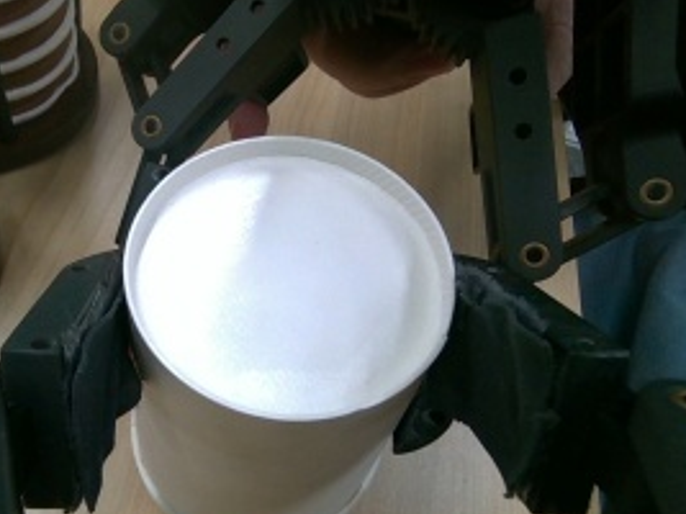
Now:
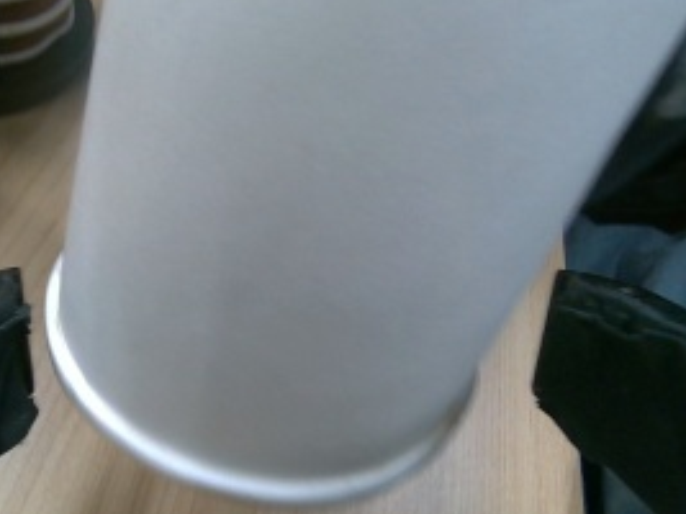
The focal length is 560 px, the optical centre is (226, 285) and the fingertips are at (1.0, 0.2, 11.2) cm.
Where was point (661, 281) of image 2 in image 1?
[674, 262]
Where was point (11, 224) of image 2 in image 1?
[39, 270]
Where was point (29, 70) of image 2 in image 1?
[42, 124]
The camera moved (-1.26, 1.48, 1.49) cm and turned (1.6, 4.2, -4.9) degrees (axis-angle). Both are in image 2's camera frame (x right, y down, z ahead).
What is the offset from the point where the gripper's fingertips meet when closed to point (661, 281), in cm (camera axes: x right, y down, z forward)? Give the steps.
In image 1: (674, 262)
Lens distortion: small
Without the rotation = (674, 262) rotated by (-1.6, -4.2, 4.9) degrees = (610, 313)
Disparity in x = 610 - 661 = -51 px
Pixels from centre = 610 - 226 = 384 px
Depth = (focal length * move right - pixels from centre * move ahead) / disparity = (560 * (-1.26) - 384 * 1.49) / (-51) = (-705.6 - 572.16) / (-51) = -1277.76 / (-51) = 25.1 cm
Right of the camera ≈ 19.8 cm
Down from the camera ≈ -0.2 cm
From the fingertips = (right, down, depth) - fingertips = (19.8, -0.2, 25.1) - (1.0, 0.2, 11.2) = (18.8, -0.4, 13.9) cm
Between the fingers? no
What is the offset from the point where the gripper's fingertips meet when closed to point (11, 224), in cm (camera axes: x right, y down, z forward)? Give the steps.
In image 1: (39, 270)
Lens distortion: small
Without the rotation = (39, 270) rotated by (-1.6, -4.2, 4.9) degrees = (-6, 267)
Disparity in y = 267 - 224 = 43 px
Pixels from centre = 267 - 285 = -18 px
Depth = (focal length * move down - pixels from centre * move ahead) / disparity = (560 * 1.48 - (-18) * 1.49) / 43 = (828.8 - (-26.82)) / 43 = 855.62 / 43 = 19.9 cm
Right of the camera = (x - centre x) * depth / focal length = (11 - 226) * 19.9 / 560 = -7.6 cm
Down from the camera = (y - centre y) * depth / focal length = (224 - 285) * 19.9 / 560 = -2.2 cm
From the fingertips = (right, down, depth) - fingertips = (-7.6, -2.2, 19.9) - (1.0, 0.2, 11.2) = (-8.6, -2.4, 8.7) cm
Between the fingers? no
